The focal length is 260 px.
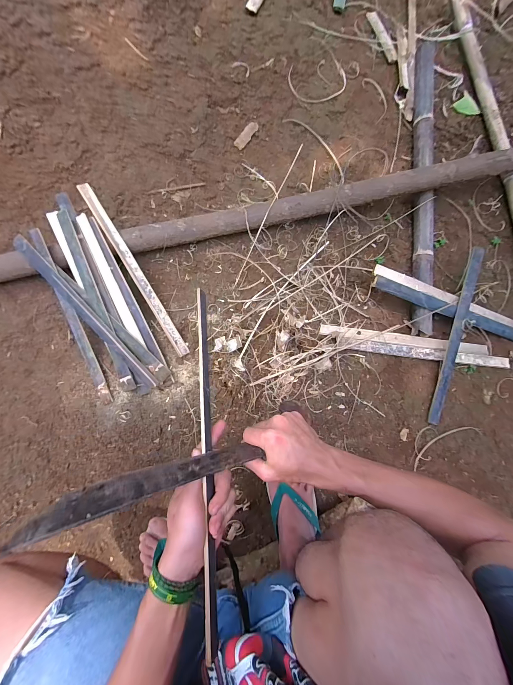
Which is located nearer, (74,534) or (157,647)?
(157,647)

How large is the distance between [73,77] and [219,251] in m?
0.627

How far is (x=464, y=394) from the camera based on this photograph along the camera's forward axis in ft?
2.184

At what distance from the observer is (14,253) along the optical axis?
0.605 m

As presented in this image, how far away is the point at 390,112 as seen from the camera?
0.730 m

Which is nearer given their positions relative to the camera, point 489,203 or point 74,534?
point 74,534

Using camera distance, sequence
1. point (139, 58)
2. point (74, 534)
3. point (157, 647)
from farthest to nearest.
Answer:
point (139, 58) → point (74, 534) → point (157, 647)

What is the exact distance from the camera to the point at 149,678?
263 mm

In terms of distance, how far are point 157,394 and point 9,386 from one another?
361 mm

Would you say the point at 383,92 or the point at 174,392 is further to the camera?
the point at 383,92

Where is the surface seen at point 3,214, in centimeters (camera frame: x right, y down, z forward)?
(-65.7, -33.1, 67.6)

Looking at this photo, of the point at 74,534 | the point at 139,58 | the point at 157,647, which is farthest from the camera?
the point at 139,58

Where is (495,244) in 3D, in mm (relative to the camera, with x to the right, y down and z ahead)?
(648, -264, 705)

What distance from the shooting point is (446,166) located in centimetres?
63.0

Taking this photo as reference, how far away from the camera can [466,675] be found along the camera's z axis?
14.7cm

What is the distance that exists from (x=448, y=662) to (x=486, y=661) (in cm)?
2.6

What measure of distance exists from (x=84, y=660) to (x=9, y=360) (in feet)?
2.026

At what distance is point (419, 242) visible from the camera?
675mm

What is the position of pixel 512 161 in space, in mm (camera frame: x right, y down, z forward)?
(613, -434, 623)

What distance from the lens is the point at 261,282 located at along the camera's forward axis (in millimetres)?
670

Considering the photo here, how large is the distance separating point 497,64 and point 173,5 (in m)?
0.943

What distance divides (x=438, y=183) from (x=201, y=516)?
2.803ft

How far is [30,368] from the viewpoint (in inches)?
24.96
